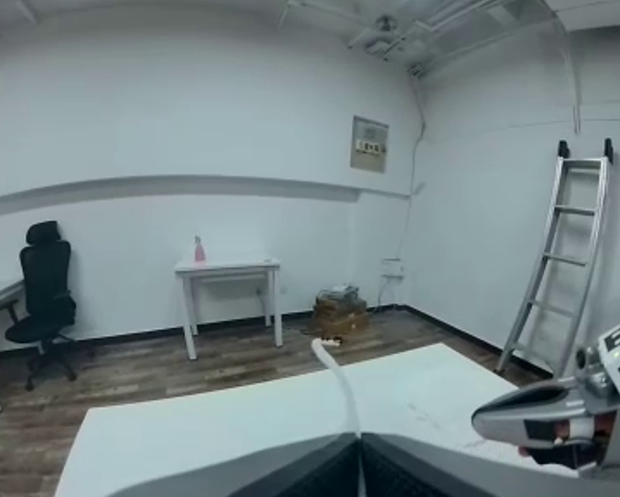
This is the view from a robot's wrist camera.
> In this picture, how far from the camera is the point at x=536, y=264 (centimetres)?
130.3 centimetres
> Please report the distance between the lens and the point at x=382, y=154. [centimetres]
242.9 centimetres
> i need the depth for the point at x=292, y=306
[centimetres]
241.0 centimetres
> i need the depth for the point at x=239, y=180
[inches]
83.4 inches
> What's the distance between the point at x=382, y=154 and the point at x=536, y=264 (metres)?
1.661 metres
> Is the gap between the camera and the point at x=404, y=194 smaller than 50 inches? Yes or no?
No
